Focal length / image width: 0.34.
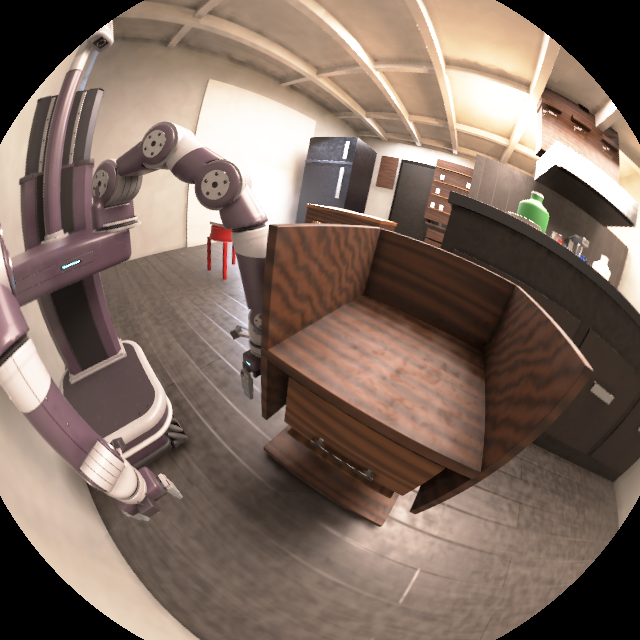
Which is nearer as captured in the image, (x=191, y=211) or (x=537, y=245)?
(x=537, y=245)

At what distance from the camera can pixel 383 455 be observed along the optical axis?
1.228 feet

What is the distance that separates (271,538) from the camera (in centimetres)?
40.3

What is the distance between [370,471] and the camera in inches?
16.25

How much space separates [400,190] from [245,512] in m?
5.81

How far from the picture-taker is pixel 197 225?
2.52m

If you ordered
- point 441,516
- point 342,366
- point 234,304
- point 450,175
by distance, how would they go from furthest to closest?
point 450,175 > point 234,304 > point 441,516 > point 342,366

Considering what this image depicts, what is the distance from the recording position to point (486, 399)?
1.188ft

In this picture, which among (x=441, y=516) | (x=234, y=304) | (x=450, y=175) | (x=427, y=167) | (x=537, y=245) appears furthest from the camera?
(x=427, y=167)

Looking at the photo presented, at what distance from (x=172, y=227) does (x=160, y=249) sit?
327mm

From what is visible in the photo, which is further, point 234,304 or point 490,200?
point 490,200

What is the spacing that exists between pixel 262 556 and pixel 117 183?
3.186 feet

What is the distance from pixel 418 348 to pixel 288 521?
0.64 metres

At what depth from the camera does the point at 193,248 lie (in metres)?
2.53

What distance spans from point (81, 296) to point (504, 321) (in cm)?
120.7

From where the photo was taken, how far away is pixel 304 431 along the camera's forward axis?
50.4 centimetres

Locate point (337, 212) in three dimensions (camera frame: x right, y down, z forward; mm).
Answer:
(194, -1194, 2243)

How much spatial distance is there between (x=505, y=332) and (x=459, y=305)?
167 mm

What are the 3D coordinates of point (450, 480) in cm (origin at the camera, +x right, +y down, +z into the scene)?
(25.5, 31.4, 29.6)

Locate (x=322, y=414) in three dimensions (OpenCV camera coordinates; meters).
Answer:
(0.005, 0.199, 0.434)

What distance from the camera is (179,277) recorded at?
1.72 m

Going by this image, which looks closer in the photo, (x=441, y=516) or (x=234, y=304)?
(x=441, y=516)

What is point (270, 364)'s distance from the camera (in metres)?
0.44
